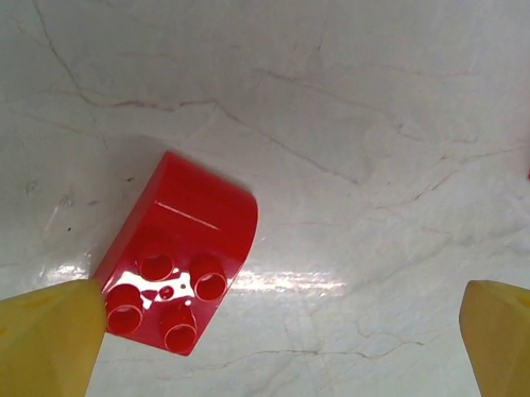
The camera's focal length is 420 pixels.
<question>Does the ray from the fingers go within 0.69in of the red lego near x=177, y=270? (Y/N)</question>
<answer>N</answer>
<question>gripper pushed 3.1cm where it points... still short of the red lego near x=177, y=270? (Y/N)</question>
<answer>N</answer>
